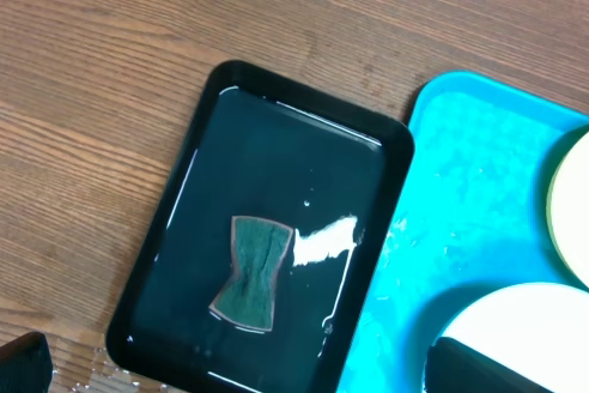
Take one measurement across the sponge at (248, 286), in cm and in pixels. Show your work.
Actual size ≈ 9.2 cm
Opposite edges: (238, 327), (265, 219)
Size in the image = √((265 − 238)² + (327 − 219)²) = 111 px
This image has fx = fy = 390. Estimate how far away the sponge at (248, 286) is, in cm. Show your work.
Distance = focal length × actual size / size in the image = 390 × 9.2 / 111 = 32.3 cm
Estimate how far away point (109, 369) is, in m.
0.33
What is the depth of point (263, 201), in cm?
35.2
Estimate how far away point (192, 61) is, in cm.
36.7
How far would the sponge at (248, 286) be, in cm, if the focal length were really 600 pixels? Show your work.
Distance = focal length × actual size / size in the image = 600 × 9.2 / 111 = 49.7 cm
